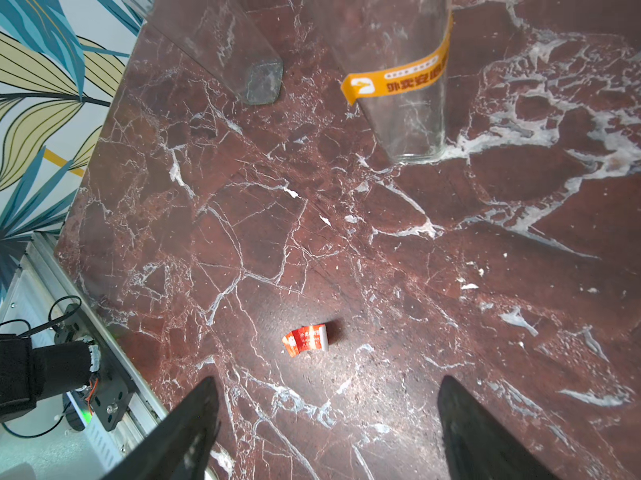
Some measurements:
Measure how far the orange label near column 397, row 79 is from the gripper's fingertips. Use millimeters. Return JSON. Answer: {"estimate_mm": 139}
Euclidean distance, fingertips → the curled red label near column 305, row 340, in millimeters? Return JSON. Answer: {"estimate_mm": 189}
